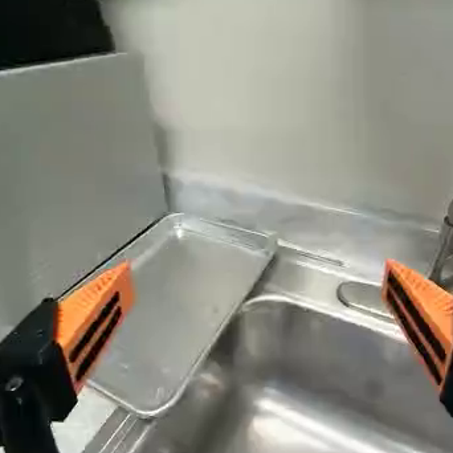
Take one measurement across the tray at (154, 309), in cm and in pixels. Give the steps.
Real size: about 31.7 cm
Opposite edges: (101, 390), (213, 223)
Apparent size = sqrt((213 - 101)^2 + (390 - 223)^2) = 201 px
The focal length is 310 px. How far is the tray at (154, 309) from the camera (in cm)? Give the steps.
Distance = focal length * real size / apparent size = 310 * 31.7 / 201 = 48.9 cm
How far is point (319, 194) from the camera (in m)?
0.541
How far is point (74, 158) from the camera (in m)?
0.412
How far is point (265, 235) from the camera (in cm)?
56.2
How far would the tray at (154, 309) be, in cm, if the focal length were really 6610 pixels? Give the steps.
Distance = focal length * real size / apparent size = 6610 * 31.7 / 201 = 1042.5 cm
